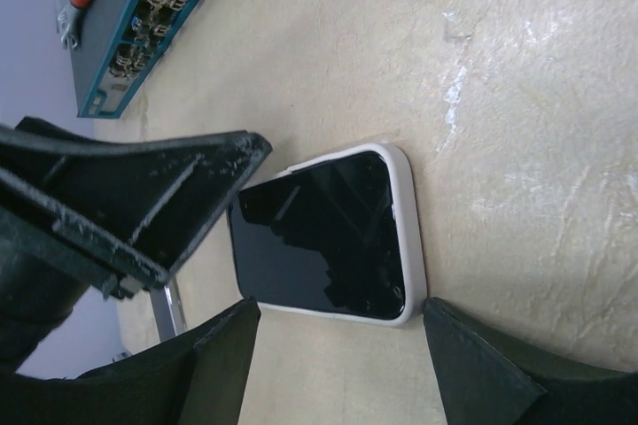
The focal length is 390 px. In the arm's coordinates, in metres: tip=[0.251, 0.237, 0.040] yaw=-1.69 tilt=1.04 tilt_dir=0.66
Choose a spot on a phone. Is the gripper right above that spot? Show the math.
Phone: pixel (322, 223)
Going straight down, the gripper lands at: (372, 277)
Error right in the image ≈ -0.033 m
Error up in the image ≈ 0.019 m
Image right, in the arm's axes = (cos(yaw), sin(yaw)) = (cos(-1.69), sin(-1.69)) = (-0.119, -0.993)
Image up, in the arm's axes = (-sin(yaw), cos(yaw)) = (0.993, -0.119)
Move = error right × image right + error up × image up = -0.033 × (-0.119, -0.993) + 0.019 × (0.993, -0.119) = (0.023, 0.031) m
Goal = tip + move = (0.251, 0.237) + (0.023, 0.031) = (0.274, 0.268) m
Distance to move = √(0.023² + 0.031²) = 0.039 m
Lined up (within 0.02 m)? 0.039 ≥ 0.02, so no
